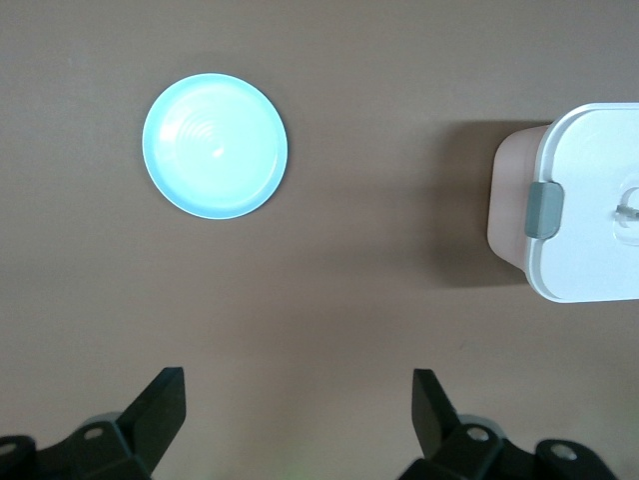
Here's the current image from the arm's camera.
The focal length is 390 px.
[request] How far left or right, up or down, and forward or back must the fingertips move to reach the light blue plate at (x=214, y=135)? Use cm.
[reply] left: 13.5 cm, up: 17.5 cm, forward: 36.6 cm
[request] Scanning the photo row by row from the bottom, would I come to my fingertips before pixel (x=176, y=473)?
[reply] no
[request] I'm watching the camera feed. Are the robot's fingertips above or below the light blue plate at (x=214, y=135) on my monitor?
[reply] below
